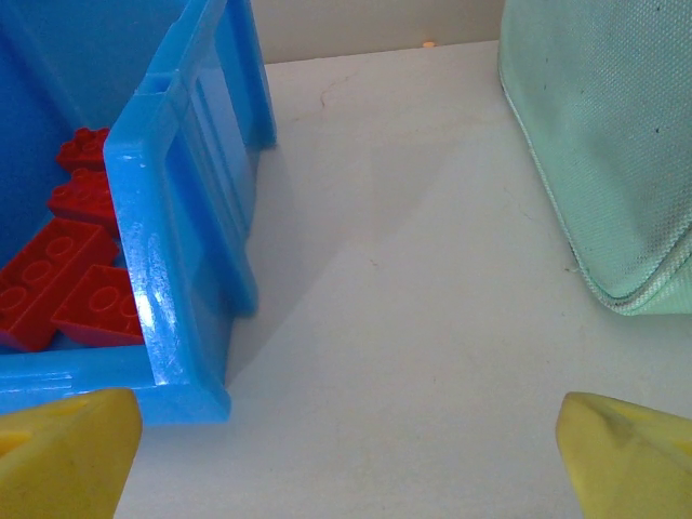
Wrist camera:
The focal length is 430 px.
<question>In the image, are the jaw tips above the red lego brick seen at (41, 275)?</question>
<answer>no</answer>
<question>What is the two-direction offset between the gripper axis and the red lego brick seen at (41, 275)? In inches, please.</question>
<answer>left 6 inches, down 1 inch</answer>
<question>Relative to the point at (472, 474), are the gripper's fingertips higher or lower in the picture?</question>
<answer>higher</answer>
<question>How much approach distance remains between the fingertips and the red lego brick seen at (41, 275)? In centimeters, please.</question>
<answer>around 10 centimeters</answer>
